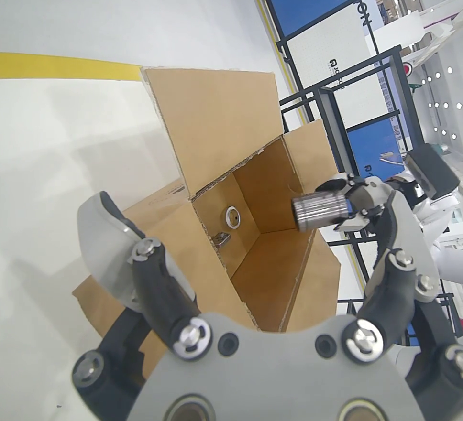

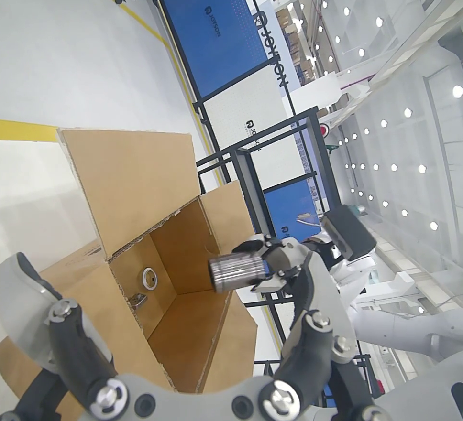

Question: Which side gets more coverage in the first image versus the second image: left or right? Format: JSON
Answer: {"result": "left"}

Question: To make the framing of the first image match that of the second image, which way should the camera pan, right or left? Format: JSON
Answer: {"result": "right"}

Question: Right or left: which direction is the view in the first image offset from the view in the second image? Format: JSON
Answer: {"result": "left"}

